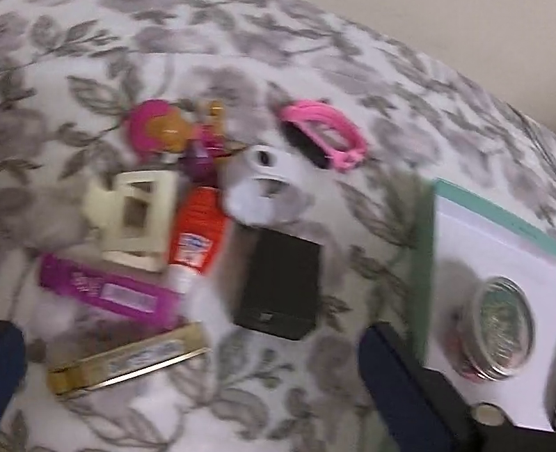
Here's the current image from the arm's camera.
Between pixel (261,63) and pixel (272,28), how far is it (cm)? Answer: They're about 6.3 cm apart.
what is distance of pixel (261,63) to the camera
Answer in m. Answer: Estimated at 0.335 m.
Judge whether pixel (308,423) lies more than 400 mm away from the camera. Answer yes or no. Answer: no
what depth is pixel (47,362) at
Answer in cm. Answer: Roughly 18.9 cm from the viewpoint.
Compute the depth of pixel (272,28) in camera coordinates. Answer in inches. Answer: About 14.6 in from the camera.
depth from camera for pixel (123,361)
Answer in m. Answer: It's roughly 0.187 m from the lens.
